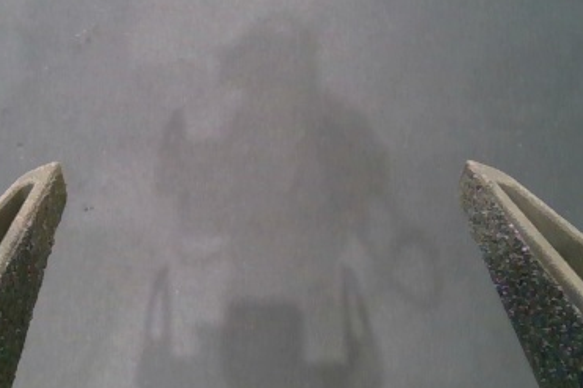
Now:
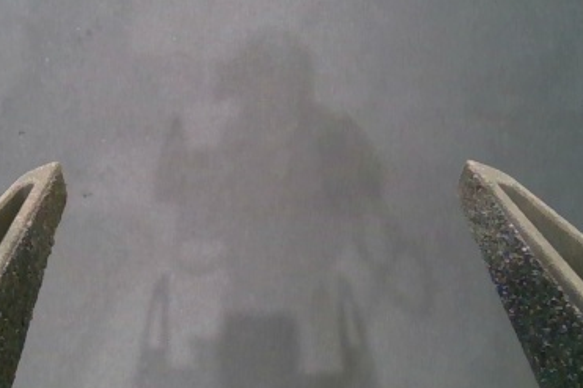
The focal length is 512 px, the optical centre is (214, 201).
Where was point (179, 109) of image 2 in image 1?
[182, 119]
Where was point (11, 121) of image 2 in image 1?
[10, 133]
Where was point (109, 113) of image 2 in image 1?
[110, 124]
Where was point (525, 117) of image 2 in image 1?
[540, 125]
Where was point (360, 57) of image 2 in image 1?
[369, 64]
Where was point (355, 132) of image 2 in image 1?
[364, 142]
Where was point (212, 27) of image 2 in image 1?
[216, 33]
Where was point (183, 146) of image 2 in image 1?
[186, 158]
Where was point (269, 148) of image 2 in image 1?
[275, 159]
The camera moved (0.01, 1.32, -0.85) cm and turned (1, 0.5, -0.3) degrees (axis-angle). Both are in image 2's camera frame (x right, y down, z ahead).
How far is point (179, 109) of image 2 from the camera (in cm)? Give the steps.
In image 1: (182, 119)
Lens distortion: small
With the camera's turn undone = (182, 119) rotated by (-1, -0.5, 0.3) degrees = (178, 128)
Parallax in y = 128 - 109 = 19 px
Pixels from centre = 128 - 201 = -73 px
Depth = (focal length * move down - pixels from centre * move ahead) / parallax = (512 * 1.32 - (-73) * (-0.85)) / 19 = (675.84 - 62.05) / 19 = 613.79 / 19 = 32.3 cm
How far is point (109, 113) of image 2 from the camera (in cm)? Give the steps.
In image 1: (110, 124)
Lens distortion: small
With the camera's turn undone = (110, 124) rotated by (-1, -0.5, 0.3) degrees = (106, 132)
Parallax in y = 132 - 113 = 19 px
Pixels from centre = 132 - 201 = -69 px
Depth = (focal length * move down - pixels from centre * move ahead) / parallax = (512 * 1.32 - (-69) * (-0.85)) / 19 = (675.84 - 58.65) / 19 = 617.19 / 19 = 32.5 cm
